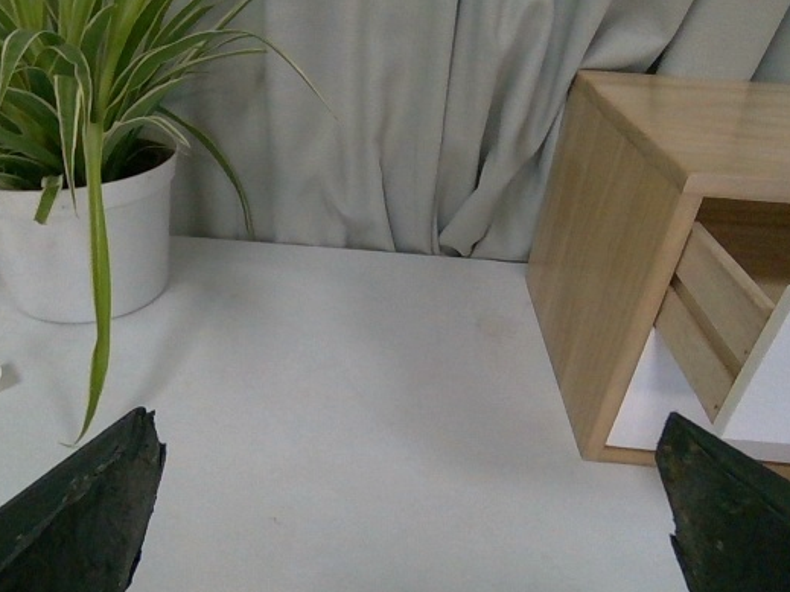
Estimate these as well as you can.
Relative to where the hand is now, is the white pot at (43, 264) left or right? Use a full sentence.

To grasp the white pot at (43, 264), the jaws have to slide left.

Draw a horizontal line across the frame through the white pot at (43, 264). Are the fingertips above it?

No.

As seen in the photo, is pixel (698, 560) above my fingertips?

No.

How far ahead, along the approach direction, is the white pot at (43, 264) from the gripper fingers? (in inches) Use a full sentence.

The along-axis distance from the fingertips to the white pot at (43, 264) works out to 13.8 inches.

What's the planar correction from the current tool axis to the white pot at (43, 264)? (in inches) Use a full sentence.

The sideways and vertical offset from the gripper's axis to the white pot at (43, 264) is 9.6 inches left and 5.2 inches down.

